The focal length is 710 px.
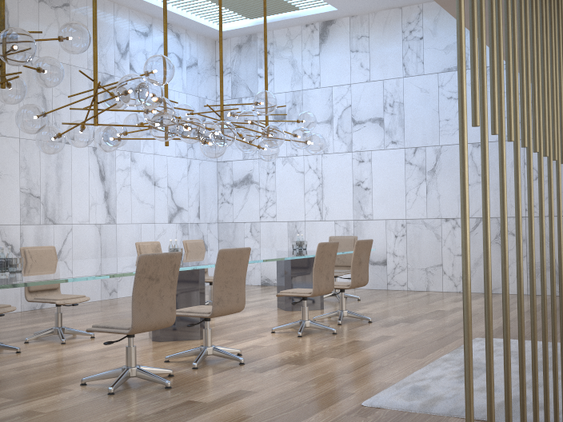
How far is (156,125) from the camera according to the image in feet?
21.0

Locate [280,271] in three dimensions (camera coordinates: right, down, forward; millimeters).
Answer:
(-18, 851, 10003)

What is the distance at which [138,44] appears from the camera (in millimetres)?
12458

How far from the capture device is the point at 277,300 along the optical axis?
10.1m

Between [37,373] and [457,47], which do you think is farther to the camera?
[37,373]

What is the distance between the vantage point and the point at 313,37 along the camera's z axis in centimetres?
1343

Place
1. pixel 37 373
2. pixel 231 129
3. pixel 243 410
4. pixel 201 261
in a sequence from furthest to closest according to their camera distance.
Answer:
1. pixel 231 129
2. pixel 201 261
3. pixel 37 373
4. pixel 243 410

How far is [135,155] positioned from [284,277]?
4070 mm

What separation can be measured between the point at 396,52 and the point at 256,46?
295cm

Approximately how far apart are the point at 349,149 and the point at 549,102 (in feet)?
32.2

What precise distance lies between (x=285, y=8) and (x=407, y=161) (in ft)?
11.6

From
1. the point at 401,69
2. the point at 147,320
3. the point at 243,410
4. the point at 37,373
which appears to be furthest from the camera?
the point at 401,69

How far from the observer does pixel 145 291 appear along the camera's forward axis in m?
5.12

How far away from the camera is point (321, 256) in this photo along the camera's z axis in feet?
24.9

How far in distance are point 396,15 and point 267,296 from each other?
544 cm

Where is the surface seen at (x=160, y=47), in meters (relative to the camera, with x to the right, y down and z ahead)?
(-2.23, -3.01, 12.98)

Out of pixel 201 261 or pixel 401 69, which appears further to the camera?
pixel 401 69

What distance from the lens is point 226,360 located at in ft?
20.4

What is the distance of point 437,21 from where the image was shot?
12.3 meters

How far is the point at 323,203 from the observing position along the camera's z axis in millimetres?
13288

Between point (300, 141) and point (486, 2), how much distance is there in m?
4.67

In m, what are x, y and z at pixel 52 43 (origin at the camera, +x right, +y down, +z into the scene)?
(-3.49, -2.55, 10.72)
